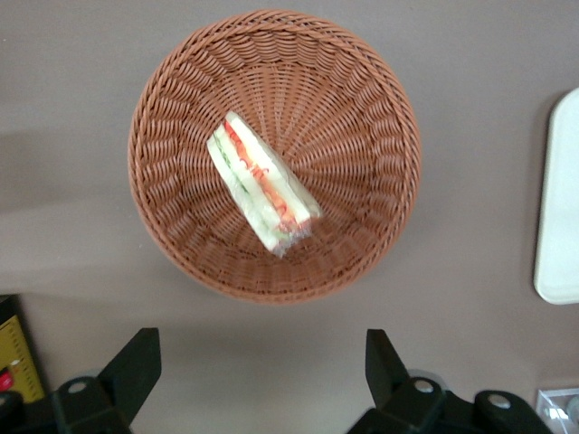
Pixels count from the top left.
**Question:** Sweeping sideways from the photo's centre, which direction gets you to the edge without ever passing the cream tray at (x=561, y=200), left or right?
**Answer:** Left.

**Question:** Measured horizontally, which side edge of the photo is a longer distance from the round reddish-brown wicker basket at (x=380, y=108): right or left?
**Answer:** Left.

